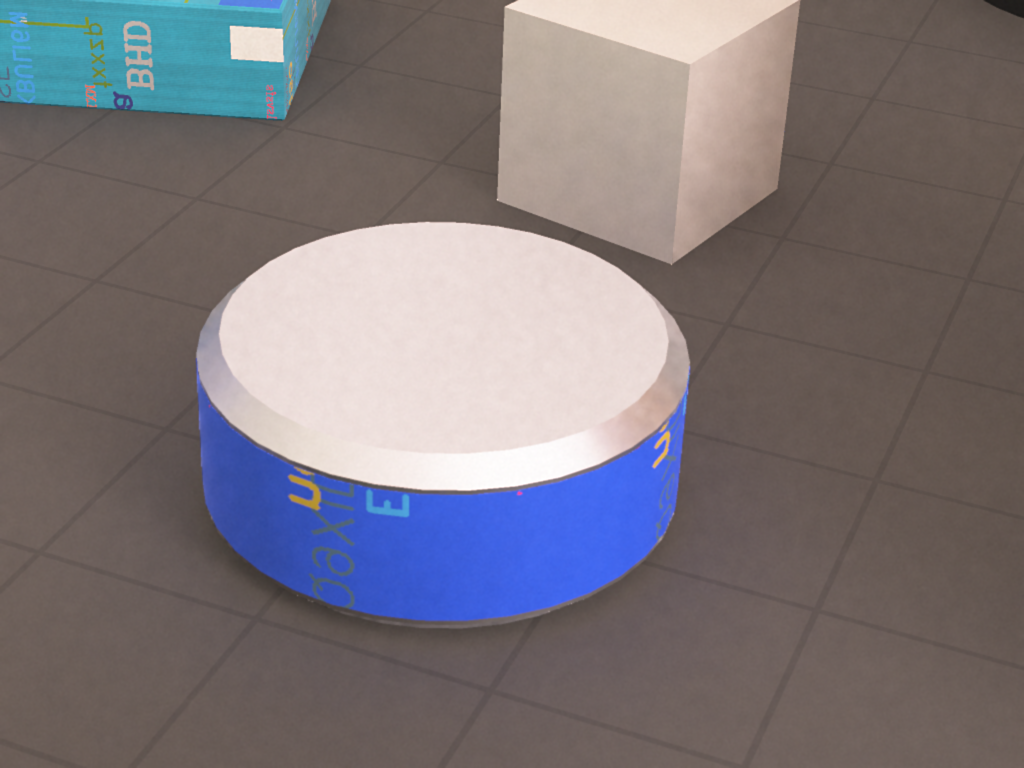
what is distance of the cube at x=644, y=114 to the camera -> Approximately 42.7 centimetres
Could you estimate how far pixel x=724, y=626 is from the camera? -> Approximately 33.5 centimetres
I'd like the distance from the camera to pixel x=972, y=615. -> Approximately 34.0 centimetres
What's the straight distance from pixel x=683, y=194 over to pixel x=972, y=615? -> Approximately 12.9 centimetres
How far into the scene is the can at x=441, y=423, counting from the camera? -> Approximately 32.0 centimetres
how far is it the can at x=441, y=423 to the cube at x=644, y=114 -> Approximately 13.0 centimetres
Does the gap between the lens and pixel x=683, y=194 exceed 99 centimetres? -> No
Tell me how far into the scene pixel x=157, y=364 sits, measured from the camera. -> Approximately 39.7 centimetres
